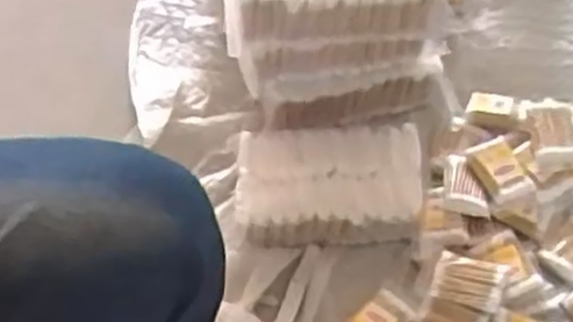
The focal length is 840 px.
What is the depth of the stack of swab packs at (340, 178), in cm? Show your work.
Endpoints: (234, 191), (424, 181)
Real size ≈ 21.4 cm
Size in the image = √((424 - 234)² + (191 - 181)²) = 190 px
Depth = focal length · real size / size in the image = 840 · 21.4 / 190 = 94.6 cm
